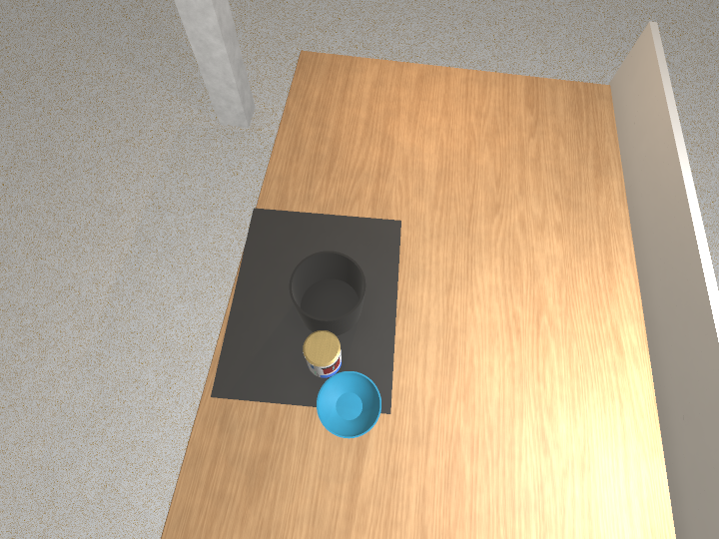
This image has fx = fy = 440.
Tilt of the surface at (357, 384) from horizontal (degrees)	39
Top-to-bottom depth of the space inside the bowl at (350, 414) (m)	0.033
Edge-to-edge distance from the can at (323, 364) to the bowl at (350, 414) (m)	0.007
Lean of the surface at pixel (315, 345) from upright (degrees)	90
